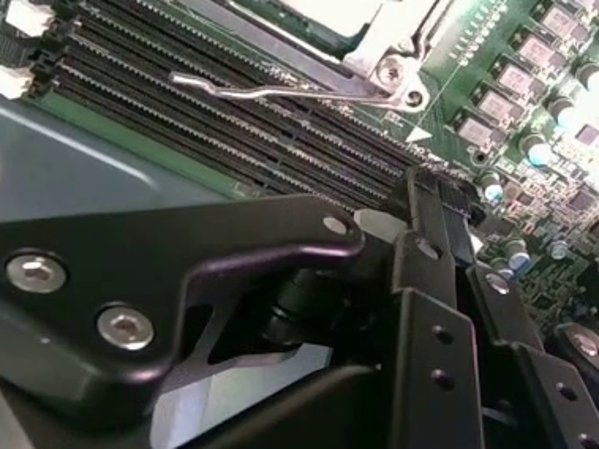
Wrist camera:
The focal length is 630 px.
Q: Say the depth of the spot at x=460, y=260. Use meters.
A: 0.128 m
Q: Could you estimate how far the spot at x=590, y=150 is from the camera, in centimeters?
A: 20.7 cm
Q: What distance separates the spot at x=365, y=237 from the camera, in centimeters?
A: 12.3 cm
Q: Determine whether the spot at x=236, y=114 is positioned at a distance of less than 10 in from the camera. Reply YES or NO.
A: YES
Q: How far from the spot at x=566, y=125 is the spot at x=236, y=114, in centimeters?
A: 10.6 cm
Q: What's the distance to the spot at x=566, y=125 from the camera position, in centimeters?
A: 19.4 cm
